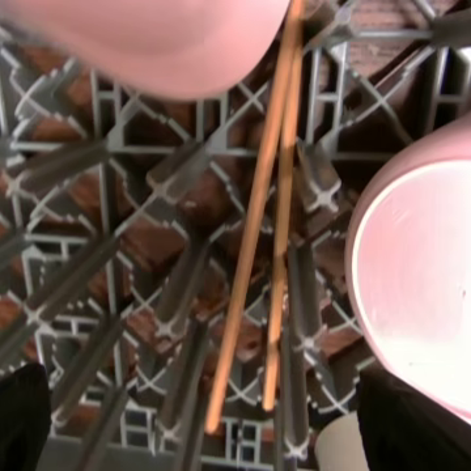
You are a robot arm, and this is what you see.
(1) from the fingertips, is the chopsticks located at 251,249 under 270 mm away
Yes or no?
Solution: yes
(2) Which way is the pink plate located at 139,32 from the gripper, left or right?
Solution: left
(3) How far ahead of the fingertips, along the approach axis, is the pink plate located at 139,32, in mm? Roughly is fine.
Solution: approximately 30 mm
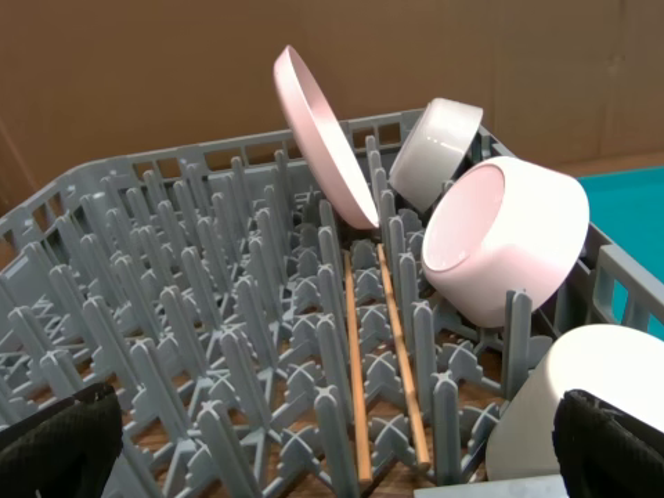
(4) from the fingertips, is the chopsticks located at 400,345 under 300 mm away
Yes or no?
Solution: yes
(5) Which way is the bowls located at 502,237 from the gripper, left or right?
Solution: right
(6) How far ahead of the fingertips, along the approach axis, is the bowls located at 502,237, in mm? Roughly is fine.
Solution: approximately 166 mm
